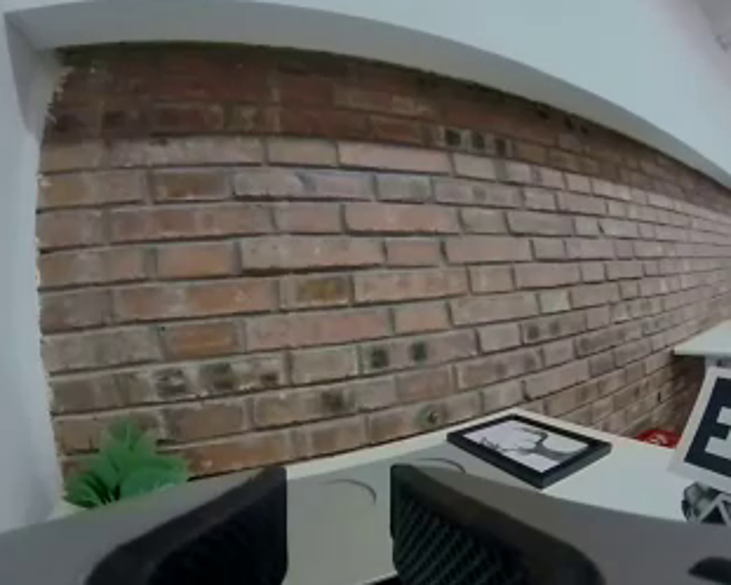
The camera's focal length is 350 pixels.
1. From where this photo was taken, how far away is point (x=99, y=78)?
42.7 cm.
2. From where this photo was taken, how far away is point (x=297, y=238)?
54.2 cm.
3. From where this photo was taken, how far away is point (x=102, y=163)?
42.9 cm.
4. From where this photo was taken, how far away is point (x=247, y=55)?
52.9 cm.
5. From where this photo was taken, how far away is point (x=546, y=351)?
74.3 cm.
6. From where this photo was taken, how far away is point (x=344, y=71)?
60.1 cm.
